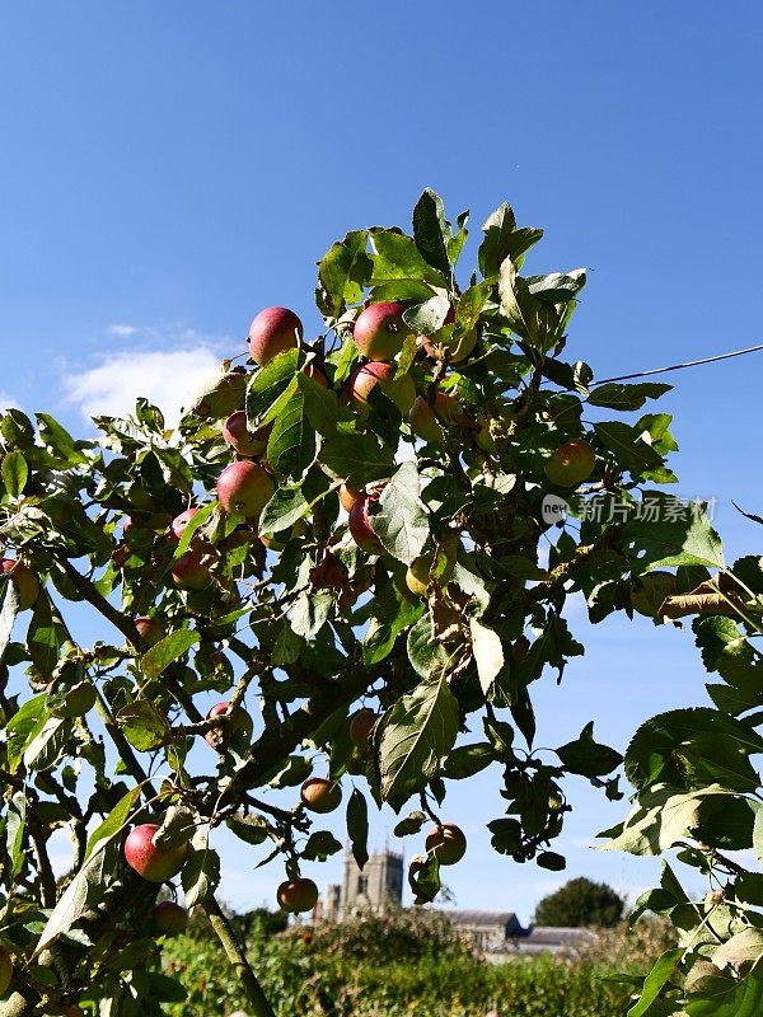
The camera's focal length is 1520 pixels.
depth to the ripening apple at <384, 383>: 4.5 ft
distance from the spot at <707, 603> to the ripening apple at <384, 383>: 1.1 ft
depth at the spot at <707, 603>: 4.3 ft
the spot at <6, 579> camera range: 5.3 ft
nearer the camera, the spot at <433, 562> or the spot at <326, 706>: The spot at <433, 562>
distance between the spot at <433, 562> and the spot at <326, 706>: 1.6 ft
